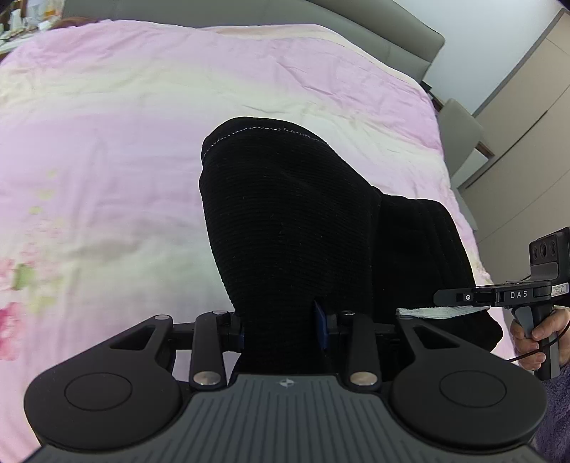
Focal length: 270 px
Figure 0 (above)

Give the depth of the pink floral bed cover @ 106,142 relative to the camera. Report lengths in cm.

36.1 cm

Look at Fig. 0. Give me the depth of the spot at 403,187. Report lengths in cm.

68.5 cm

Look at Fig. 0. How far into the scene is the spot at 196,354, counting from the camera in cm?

7.1 cm

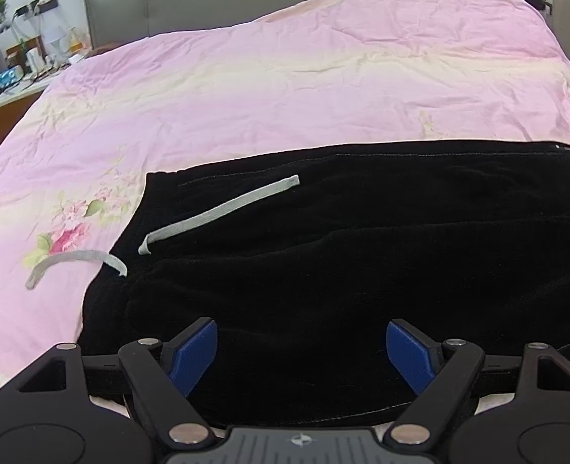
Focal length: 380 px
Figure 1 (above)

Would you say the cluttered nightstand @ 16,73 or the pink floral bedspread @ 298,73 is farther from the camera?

the cluttered nightstand

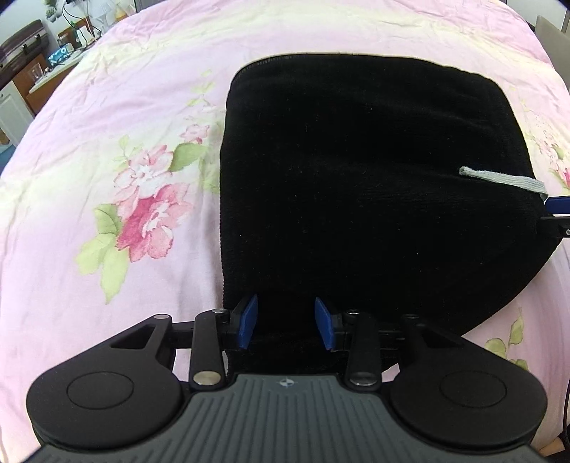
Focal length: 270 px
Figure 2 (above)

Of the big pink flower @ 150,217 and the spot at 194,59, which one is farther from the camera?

the spot at 194,59

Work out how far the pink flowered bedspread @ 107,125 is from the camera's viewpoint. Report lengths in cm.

28.5 cm

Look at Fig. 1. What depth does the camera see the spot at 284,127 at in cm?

65.1 cm

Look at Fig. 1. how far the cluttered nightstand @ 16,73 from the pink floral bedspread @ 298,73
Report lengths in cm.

161.8 cm

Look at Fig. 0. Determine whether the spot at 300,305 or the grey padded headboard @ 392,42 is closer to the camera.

the spot at 300,305

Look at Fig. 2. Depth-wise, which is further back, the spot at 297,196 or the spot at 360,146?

the spot at 360,146

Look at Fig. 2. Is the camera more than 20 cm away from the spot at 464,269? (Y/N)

N

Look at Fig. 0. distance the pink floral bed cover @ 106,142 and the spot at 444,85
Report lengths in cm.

185.9 cm

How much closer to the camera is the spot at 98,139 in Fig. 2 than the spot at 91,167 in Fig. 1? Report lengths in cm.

36.1 cm

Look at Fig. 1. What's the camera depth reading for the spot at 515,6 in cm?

94.6 cm

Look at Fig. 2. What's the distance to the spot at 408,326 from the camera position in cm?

8.6 cm

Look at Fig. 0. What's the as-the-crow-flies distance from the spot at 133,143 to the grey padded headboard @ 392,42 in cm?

132.5 cm

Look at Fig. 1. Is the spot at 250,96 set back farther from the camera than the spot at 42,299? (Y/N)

Y

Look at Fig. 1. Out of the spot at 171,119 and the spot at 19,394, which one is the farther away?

the spot at 171,119

